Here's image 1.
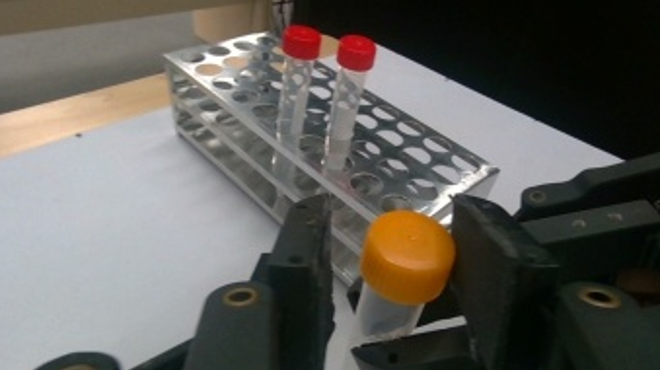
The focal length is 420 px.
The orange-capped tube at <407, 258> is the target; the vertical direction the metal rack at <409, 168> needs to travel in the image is down.
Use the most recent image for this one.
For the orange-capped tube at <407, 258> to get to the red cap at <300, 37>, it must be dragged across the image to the left.
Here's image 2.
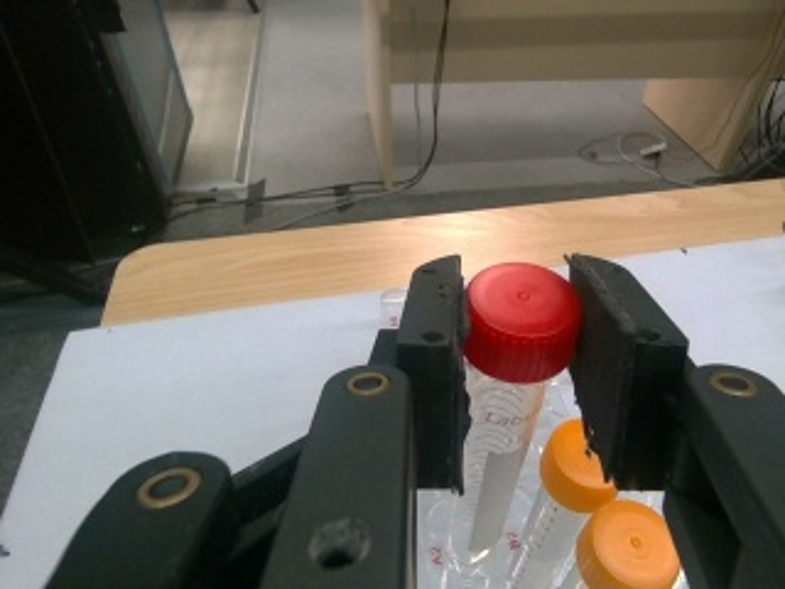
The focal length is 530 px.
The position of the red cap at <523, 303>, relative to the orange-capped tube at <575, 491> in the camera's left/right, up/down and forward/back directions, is 0.015 m to the left, 0.045 m up and 0.026 m back.
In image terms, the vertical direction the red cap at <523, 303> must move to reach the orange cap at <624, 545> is down.
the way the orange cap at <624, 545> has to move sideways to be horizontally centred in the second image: left.
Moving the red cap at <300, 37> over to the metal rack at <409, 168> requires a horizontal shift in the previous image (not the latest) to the right.
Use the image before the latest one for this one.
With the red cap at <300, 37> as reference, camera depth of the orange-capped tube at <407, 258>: closer.
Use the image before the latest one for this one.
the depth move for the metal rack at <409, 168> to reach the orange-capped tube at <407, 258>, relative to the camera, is closer
